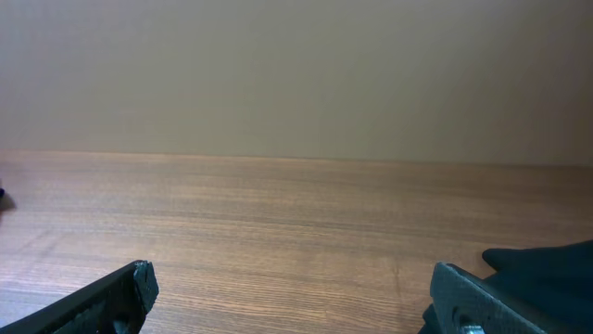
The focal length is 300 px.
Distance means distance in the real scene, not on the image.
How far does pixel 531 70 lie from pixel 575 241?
0.29 meters

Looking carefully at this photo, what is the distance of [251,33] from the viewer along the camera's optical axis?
0.53 m

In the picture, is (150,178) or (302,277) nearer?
(302,277)

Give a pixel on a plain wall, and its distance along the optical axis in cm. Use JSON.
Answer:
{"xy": [296, 75], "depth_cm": 55.6}

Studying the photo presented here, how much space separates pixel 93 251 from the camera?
0.38 metres

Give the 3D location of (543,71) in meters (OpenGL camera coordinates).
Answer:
(0.420, 0.158, -0.500)

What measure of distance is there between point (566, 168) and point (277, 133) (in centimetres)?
55.5

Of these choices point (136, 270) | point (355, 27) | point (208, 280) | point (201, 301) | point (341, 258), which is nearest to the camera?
point (136, 270)

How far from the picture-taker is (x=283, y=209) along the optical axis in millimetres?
461

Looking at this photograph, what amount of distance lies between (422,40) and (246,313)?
1.605 ft

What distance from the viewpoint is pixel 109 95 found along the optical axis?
0.62 meters

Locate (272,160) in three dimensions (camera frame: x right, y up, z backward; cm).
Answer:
(-4.3, 1.2, -62.8)

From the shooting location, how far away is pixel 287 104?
583mm

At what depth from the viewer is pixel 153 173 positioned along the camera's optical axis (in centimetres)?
58.2

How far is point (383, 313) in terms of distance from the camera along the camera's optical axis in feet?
0.96

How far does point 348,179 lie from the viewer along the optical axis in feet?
1.78

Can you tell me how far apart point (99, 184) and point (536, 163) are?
0.82m

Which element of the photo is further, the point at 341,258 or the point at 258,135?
the point at 258,135
